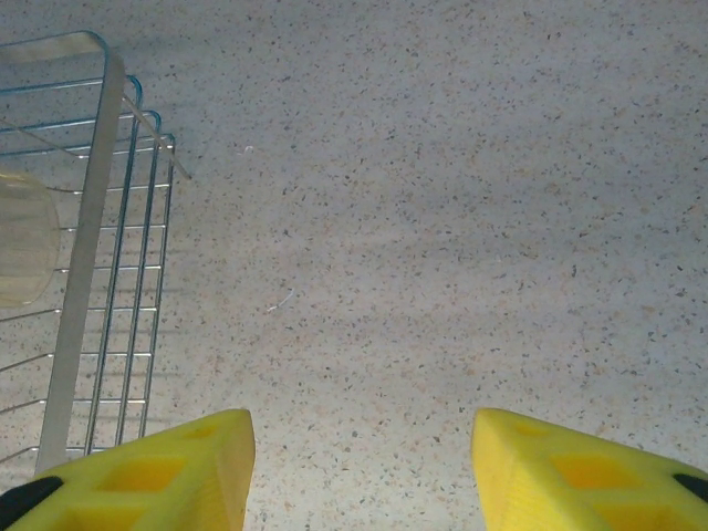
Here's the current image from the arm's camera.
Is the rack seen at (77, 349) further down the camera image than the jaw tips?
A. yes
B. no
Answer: B. no
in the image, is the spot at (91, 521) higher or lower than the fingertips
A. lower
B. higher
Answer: A. lower
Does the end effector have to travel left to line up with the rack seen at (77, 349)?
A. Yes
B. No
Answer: A. Yes
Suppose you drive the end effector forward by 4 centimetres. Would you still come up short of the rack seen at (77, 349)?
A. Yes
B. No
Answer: A. Yes
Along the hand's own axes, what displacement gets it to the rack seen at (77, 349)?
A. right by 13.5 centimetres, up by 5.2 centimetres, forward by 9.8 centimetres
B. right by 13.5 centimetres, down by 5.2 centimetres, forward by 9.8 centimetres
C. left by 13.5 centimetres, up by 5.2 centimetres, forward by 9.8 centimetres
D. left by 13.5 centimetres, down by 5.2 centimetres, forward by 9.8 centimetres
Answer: D. left by 13.5 centimetres, down by 5.2 centimetres, forward by 9.8 centimetres
